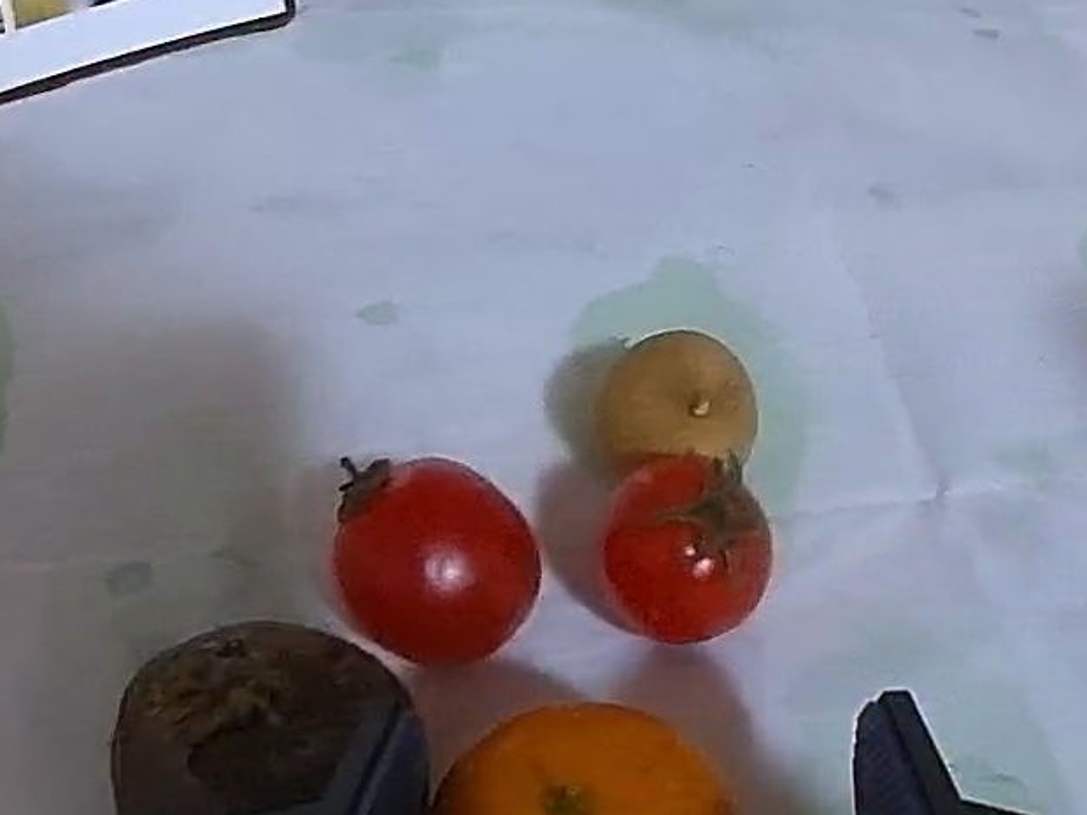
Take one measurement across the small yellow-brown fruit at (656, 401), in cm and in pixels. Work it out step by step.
Actual size ≈ 2.6 cm
Opposite edges: (591, 404), (756, 397)
Apparent size = √((756 − 591)² + (404 − 397)²) = 165 px
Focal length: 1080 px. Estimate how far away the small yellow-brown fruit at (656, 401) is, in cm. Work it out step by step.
Depth = focal length × actual size ÷ apparent size = 1080 × 2.6 ÷ 165 = 17.0 cm
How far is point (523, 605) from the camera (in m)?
0.149
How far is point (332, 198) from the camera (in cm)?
22.7
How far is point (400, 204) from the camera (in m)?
0.227
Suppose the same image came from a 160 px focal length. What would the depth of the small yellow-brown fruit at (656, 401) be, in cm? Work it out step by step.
Depth = focal length × actual size ÷ apparent size = 160 × 2.6 ÷ 165 = 2.5 cm
